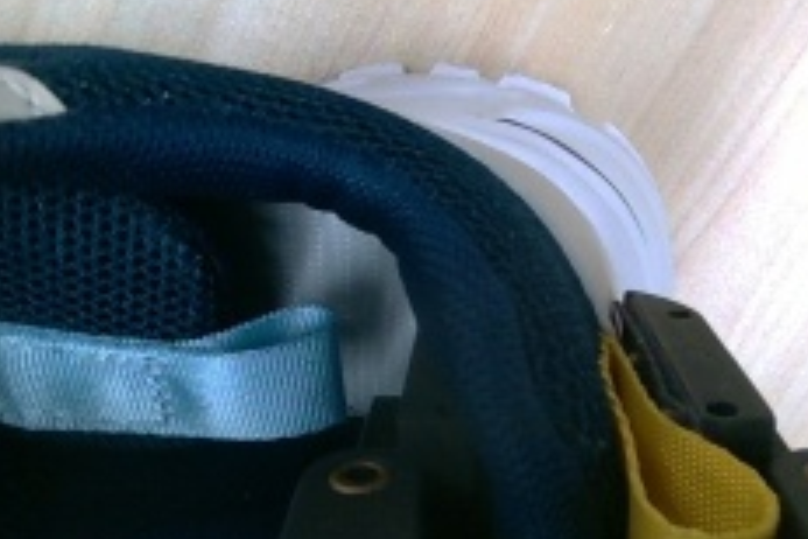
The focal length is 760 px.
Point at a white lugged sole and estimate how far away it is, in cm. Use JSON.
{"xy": [568, 162], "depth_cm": 14.9}
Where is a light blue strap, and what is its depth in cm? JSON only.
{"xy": [250, 383], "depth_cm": 10.4}
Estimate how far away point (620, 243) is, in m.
0.16
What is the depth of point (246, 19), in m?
0.15
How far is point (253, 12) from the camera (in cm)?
14.7
